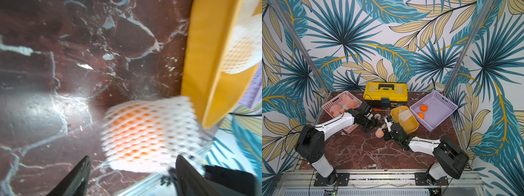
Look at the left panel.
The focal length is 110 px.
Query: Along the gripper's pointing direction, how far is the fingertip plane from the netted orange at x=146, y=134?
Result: 2.3 cm
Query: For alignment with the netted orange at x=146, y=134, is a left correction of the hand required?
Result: no
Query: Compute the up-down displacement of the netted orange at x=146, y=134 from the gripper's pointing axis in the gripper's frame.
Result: up 0.6 cm
